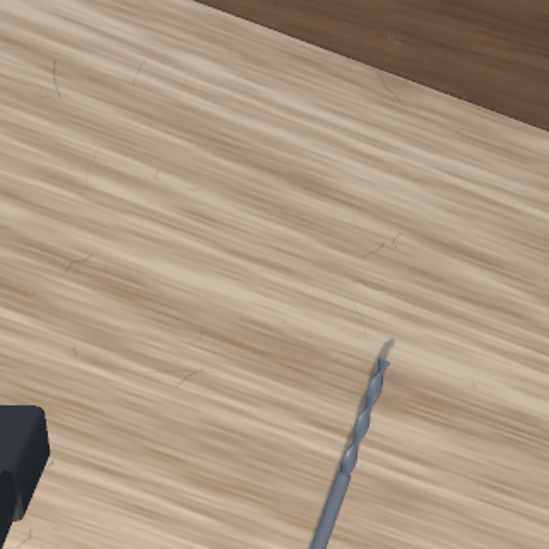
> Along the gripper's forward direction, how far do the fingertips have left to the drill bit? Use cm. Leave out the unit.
4.7
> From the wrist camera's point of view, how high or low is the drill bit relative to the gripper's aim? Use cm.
down: 4.7
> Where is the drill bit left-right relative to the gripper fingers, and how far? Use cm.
right: 0.5
